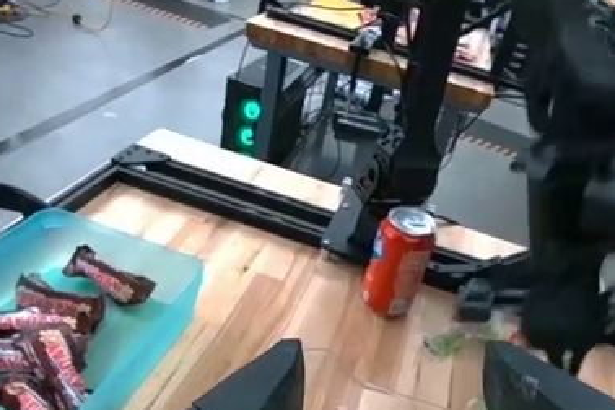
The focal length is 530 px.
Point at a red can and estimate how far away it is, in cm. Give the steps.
Pixel: (404, 244)
Endpoints: (380, 314), (416, 208)
Size in the image = sqrt((416 - 380)^2 + (314 - 208)^2) = 112 px
Actual size ≈ 13.3 cm
Depth = focal length * actual size / size in the image = 530 * 13.3 / 112 = 62.9 cm
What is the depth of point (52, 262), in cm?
55.8
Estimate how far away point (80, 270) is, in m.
0.55
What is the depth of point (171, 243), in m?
0.66
